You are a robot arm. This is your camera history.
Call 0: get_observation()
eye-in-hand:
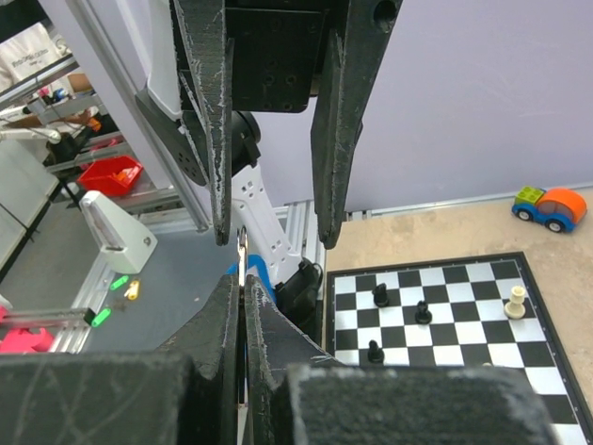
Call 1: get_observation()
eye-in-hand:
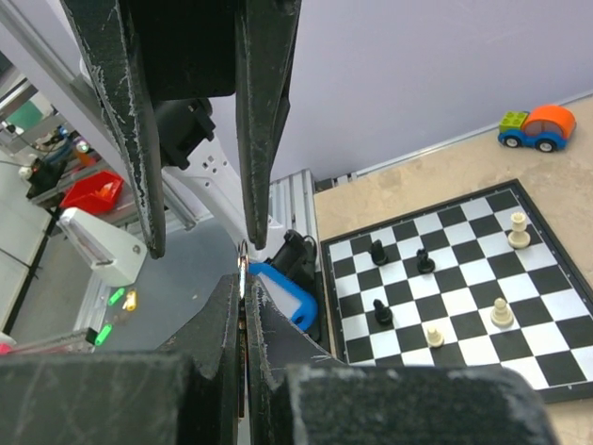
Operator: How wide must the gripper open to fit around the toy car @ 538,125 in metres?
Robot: 0.062 m
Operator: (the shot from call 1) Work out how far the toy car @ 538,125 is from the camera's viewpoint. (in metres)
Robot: 0.629 m
